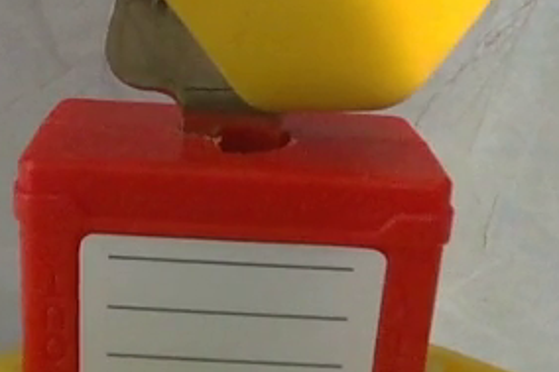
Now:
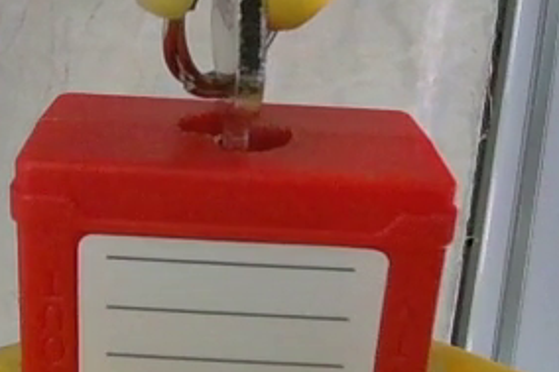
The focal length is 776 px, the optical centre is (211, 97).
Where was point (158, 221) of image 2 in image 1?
moved
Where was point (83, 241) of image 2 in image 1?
moved
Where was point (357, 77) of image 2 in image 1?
out of view
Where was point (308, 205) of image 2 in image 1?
moved
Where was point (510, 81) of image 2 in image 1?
out of view
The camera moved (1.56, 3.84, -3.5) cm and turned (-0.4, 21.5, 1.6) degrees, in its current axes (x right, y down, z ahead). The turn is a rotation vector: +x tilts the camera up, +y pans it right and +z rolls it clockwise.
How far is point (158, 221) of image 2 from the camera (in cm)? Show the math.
Match in image 1: it moved, so can't triangulate
Depth by eye ≈ 6.5 cm
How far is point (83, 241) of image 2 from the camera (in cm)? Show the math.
Match in image 1: it moved, so can't triangulate
Depth by eye ≈ 6.6 cm
